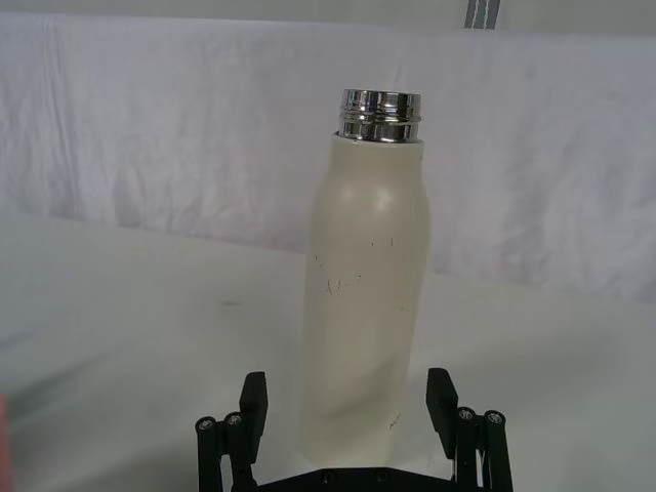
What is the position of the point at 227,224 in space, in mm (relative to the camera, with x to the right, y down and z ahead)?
(-173, -46, 670)

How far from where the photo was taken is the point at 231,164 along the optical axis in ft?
2.064

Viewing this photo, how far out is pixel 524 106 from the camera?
52.0 cm

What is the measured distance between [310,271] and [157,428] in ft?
0.566

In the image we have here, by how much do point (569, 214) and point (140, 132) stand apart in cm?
65.7

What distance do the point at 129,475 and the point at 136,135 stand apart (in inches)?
21.59

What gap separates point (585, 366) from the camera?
0.381 m

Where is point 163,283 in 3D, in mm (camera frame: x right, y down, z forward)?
(-203, 37, 487)

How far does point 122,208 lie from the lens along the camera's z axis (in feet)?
2.304

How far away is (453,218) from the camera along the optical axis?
0.588 metres

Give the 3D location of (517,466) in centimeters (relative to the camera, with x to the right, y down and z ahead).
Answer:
(12.6, 14.5, 27.1)

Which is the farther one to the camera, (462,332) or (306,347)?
(462,332)

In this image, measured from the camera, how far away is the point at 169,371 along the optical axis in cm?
34.0

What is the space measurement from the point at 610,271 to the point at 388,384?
0.506 metres

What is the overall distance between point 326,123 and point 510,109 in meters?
0.247

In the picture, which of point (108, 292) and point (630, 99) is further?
point (630, 99)

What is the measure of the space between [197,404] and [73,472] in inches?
3.36

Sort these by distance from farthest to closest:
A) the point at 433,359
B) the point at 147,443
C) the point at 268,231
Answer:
the point at 268,231
the point at 433,359
the point at 147,443

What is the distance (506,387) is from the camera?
34.6 cm

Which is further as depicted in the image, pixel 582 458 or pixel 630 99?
pixel 630 99

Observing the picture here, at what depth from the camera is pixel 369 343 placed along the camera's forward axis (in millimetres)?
212

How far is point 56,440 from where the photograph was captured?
26.9cm

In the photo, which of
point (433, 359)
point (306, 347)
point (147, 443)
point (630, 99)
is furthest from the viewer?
point (630, 99)
